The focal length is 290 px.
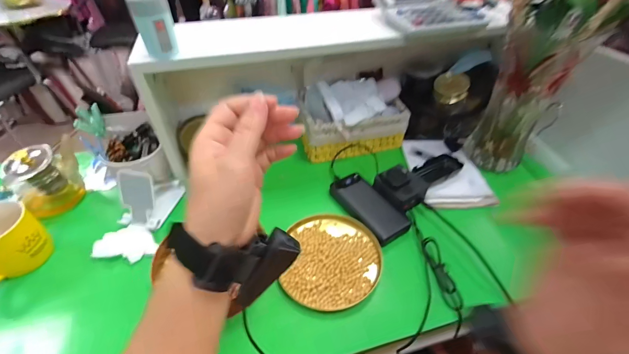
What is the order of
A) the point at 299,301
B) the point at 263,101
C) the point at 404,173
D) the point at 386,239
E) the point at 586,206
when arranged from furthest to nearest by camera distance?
the point at 404,173, the point at 386,239, the point at 299,301, the point at 263,101, the point at 586,206

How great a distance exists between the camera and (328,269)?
46.0 centimetres

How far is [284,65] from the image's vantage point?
2.065ft

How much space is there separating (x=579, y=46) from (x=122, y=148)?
806 mm

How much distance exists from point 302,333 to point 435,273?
22.2 centimetres

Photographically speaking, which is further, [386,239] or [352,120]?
[352,120]

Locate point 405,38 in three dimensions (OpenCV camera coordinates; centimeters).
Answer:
(16.0, -24.5, 52.0)

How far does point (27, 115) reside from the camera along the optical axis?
199.8 cm

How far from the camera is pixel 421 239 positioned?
502 mm

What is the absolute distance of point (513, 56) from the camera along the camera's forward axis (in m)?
0.501

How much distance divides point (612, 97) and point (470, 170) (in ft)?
1.069

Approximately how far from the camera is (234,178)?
207mm

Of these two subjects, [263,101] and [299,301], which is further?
[299,301]

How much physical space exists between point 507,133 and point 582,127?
13.62 inches

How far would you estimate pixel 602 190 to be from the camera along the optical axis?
0.479 ft

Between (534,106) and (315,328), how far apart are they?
534 millimetres

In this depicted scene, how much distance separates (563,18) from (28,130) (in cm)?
265.2

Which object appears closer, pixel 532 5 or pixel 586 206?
pixel 586 206

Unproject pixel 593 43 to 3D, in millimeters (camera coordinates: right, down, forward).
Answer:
(428, -205, 451)

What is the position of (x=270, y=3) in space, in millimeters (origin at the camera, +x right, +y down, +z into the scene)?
(-212, -841, 1428)

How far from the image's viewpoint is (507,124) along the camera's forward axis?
1.856 ft

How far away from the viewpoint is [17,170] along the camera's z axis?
0.511 meters

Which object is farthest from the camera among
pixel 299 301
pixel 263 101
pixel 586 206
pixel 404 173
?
pixel 404 173
